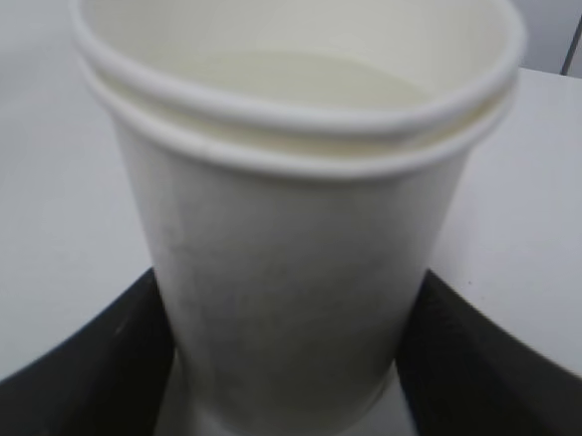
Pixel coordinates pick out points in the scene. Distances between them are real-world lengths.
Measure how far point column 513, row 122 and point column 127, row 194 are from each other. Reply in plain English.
The segment joining point column 513, row 122 and point column 127, row 194 has a length of 17.7 centimeters.
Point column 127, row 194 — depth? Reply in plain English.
The distance between the lens and point column 127, row 194 is 18.3 centimeters.
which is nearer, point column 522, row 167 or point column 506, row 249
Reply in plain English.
Of point column 522, row 167 and point column 506, row 249, the shallower in depth is point column 506, row 249.
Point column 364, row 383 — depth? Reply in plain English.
The scene depth at point column 364, row 383 is 10.9 centimeters.
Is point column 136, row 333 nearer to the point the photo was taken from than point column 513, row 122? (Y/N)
Y
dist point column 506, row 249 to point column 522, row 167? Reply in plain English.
Between point column 506, row 249 and point column 522, row 167, the distance is 5.5 centimeters.
